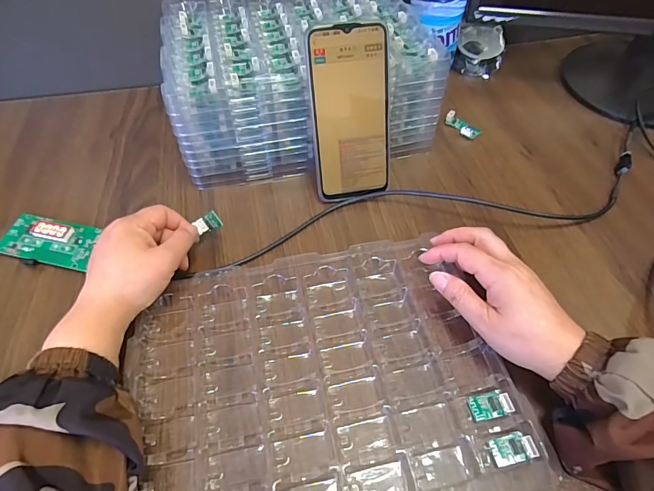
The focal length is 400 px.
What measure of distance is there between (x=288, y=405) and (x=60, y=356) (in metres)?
0.156

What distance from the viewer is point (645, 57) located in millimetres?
535

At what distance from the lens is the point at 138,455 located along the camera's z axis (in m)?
0.238

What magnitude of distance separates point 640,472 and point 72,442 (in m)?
0.337

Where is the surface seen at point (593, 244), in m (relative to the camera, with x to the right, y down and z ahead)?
(0.261, -0.001, 0.390)

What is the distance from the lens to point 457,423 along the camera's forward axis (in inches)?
11.03

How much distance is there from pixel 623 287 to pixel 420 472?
25.2 cm

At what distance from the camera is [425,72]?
0.416 metres

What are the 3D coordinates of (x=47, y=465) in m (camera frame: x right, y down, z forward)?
(-0.152, 0.120, 0.217)

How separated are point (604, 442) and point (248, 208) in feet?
1.125

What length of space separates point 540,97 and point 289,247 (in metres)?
0.404

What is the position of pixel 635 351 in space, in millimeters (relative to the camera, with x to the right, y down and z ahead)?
(194, 66, 250)

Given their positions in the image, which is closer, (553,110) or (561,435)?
(561,435)

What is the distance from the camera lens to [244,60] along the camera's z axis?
1.317ft

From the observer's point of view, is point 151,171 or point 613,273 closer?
point 613,273

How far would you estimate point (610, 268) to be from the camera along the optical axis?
371mm

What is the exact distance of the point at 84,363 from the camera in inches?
10.21

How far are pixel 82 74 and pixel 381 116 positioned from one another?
1.704 ft

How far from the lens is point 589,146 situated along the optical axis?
1.560 feet

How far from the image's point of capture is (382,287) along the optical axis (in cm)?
35.9

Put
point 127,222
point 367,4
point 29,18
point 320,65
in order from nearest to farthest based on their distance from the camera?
point 127,222, point 320,65, point 367,4, point 29,18

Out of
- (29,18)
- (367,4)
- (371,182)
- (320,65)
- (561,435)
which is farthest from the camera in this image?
(29,18)

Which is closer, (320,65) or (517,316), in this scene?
(517,316)
